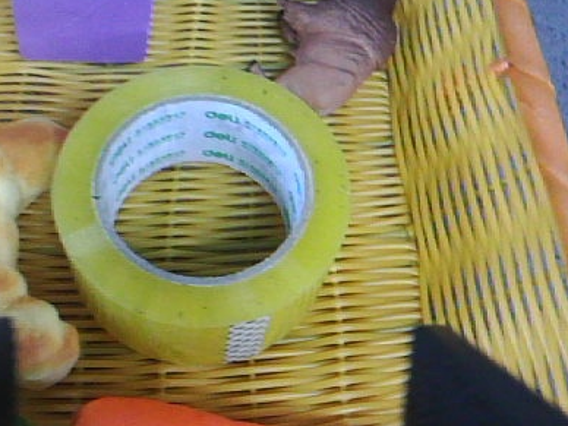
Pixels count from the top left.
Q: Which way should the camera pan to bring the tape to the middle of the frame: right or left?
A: left
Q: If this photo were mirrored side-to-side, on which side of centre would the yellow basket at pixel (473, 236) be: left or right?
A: left
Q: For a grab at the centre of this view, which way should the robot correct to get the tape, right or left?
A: left
